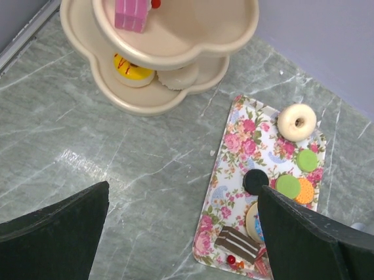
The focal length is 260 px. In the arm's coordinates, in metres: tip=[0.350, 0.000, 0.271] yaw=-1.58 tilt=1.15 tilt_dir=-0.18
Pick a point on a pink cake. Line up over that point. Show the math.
Pink cake: at (131, 13)
Spot straight below the gripper: (129, 208)
Gap right in the image: about -0.031 m
Gap up in the image: about 0.194 m
Image right, in the arm's axes = (cos(yaw), sin(yaw)) = (cos(-1.58), sin(-1.58)) = (-0.009, -1.000)
Image up, in the arm's axes = (-sin(yaw), cos(yaw)) = (1.000, -0.009)
Move = gap right * image right + gap up * image up = -0.031 * (-0.009, -1.000) + 0.194 * (1.000, -0.009) = (0.194, 0.029) m
Target = tip + move = (0.350, 0.000) + (0.194, 0.029) = (0.544, 0.029) m
Distance to move = sqrt(0.194^2 + 0.029^2) = 0.196 m
Lined up already (within 0.02 m)? 0.196 >= 0.02, so no
